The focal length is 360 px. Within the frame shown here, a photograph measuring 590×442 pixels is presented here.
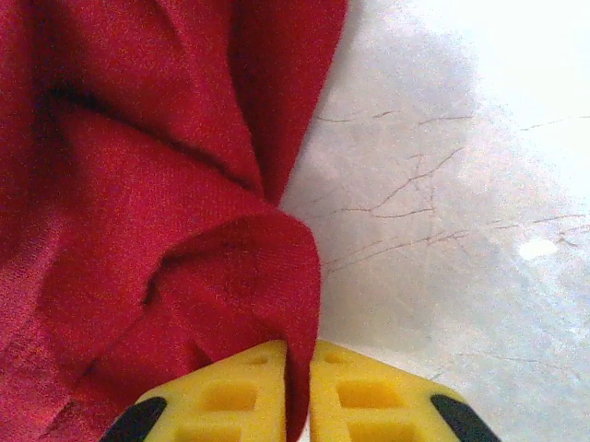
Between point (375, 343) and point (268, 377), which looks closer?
point (268, 377)

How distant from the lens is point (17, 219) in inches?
3.67

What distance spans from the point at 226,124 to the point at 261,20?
22 mm

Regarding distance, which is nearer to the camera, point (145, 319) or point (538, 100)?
point (538, 100)

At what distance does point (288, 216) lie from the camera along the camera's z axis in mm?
76

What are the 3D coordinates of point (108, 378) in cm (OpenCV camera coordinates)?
(-5.9, 5.1, 11.6)

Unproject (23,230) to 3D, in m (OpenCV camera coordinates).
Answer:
(-0.072, 0.002, 0.096)

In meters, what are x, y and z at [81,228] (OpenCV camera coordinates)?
(-0.056, 0.002, 0.097)

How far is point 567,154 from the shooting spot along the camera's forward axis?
7.1 cm

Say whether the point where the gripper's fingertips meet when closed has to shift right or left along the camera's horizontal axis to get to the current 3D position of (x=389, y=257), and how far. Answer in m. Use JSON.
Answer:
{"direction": "right", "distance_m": 0.022}

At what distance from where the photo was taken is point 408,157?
0.259ft

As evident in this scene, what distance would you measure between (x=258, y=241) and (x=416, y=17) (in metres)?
0.057

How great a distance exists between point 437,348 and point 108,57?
0.102 meters

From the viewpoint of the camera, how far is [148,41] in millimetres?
73

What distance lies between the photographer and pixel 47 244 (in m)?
0.099

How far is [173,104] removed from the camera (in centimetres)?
7.9

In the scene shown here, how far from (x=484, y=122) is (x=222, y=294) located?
0.230 feet

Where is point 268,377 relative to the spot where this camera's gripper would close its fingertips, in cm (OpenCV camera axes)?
(-0.6, -0.5, -2.2)

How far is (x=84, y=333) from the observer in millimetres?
112

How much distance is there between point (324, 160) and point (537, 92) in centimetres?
4.4

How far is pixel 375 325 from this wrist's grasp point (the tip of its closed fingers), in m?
0.022

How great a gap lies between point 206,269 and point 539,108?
8.0 centimetres

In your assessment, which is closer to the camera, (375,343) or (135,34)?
(135,34)

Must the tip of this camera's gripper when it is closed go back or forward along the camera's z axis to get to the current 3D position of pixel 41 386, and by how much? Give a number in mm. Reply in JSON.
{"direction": "forward", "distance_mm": 25}

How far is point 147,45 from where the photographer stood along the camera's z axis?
0.242 feet
